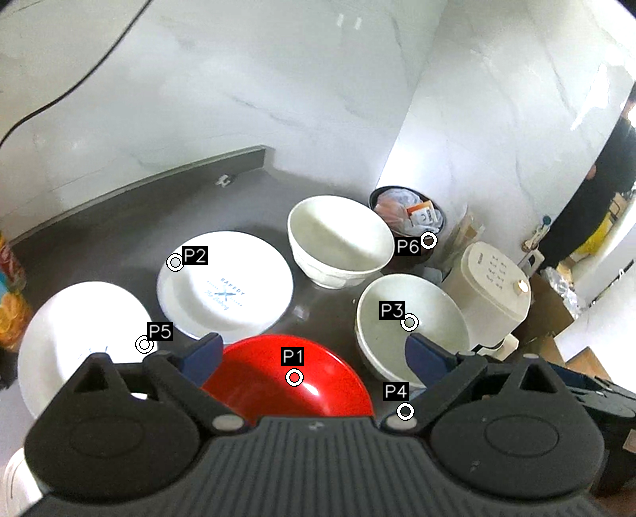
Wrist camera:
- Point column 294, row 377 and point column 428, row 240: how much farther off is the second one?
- 46.3 centimeters.
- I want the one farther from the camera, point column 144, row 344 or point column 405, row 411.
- Point column 144, row 344.
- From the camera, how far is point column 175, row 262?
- 36.5 centimeters.
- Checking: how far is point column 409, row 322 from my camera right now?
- 39.3 centimeters.
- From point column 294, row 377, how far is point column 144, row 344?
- 17.4 centimeters.
